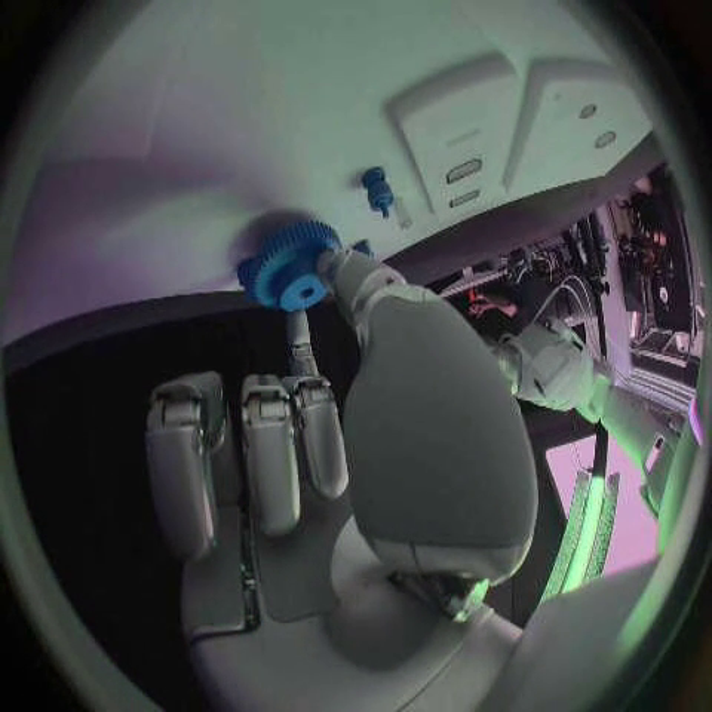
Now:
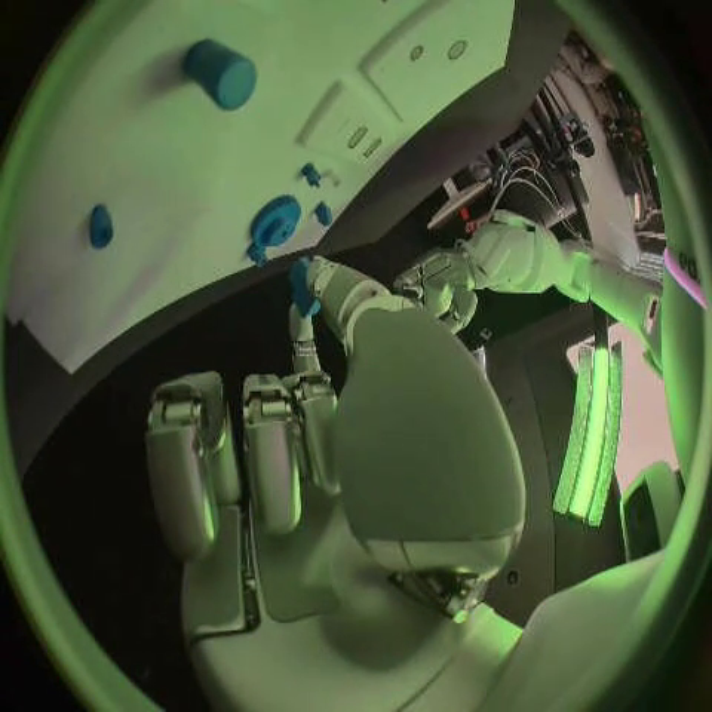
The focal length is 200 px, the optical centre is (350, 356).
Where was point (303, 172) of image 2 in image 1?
[364, 182]
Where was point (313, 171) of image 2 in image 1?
[384, 185]
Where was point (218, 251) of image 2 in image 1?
[188, 255]
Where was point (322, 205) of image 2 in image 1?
[364, 246]
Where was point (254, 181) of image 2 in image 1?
[278, 145]
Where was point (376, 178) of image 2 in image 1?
[431, 239]
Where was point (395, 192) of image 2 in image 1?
[435, 260]
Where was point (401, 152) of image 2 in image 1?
[472, 220]
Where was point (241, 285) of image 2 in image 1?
[224, 308]
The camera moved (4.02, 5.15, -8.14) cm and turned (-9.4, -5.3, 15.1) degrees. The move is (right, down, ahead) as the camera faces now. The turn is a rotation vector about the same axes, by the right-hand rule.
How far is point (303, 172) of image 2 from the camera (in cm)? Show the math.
Match in image 1: (364, 182)
Lens distortion: too large to triangulate
Estimated depth ≈ 16.2 cm
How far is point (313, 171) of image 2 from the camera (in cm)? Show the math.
Match in image 1: (384, 185)
Lens distortion: too large to triangulate
Estimated depth ≈ 16.0 cm
